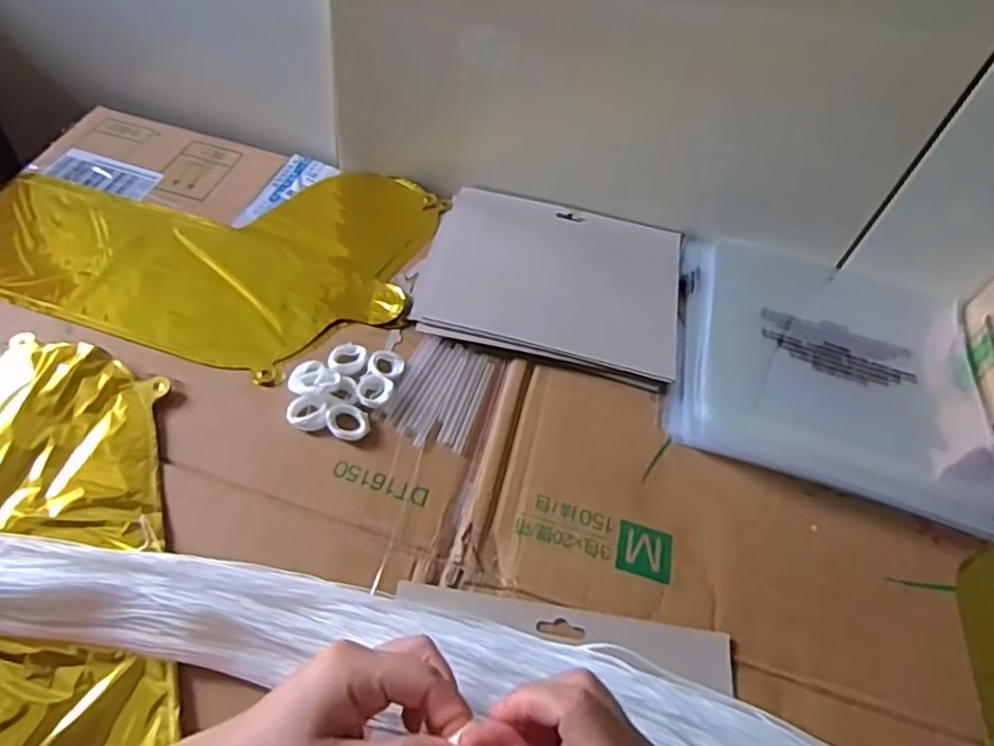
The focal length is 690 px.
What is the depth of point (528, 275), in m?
0.561
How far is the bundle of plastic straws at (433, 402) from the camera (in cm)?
49.4
